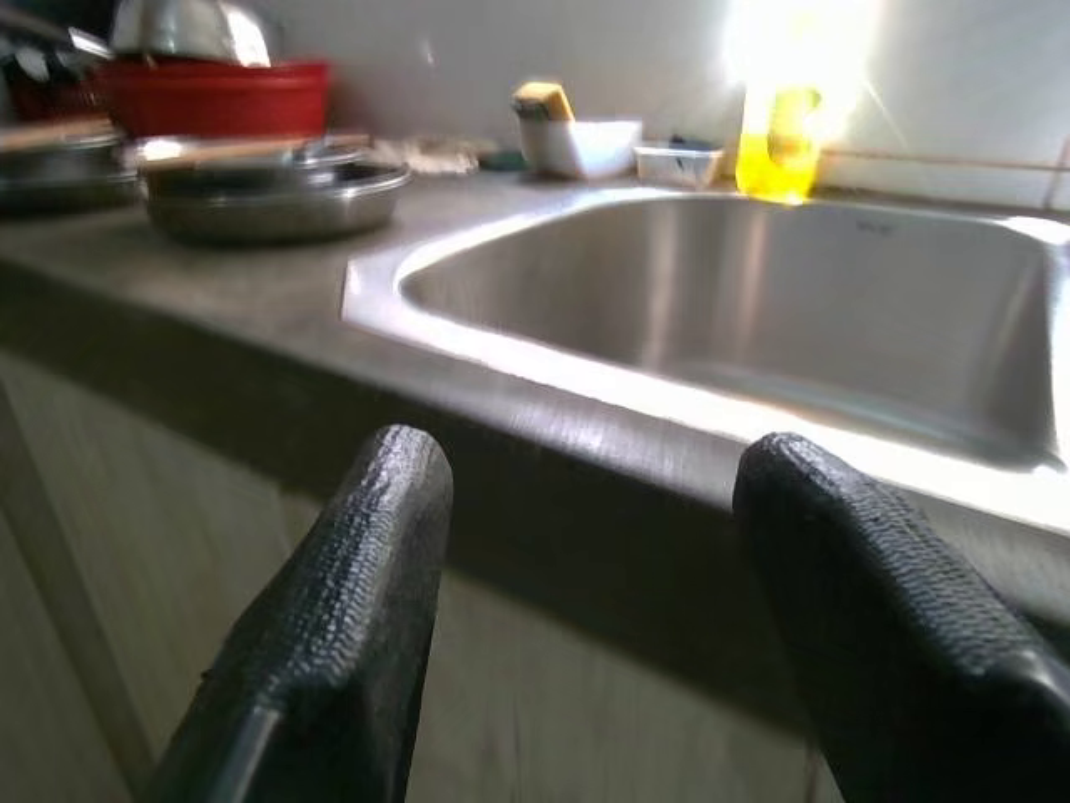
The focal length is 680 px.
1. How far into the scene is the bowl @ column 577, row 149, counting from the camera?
645 millimetres
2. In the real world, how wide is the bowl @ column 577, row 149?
52 millimetres
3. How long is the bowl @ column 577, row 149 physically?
110 millimetres
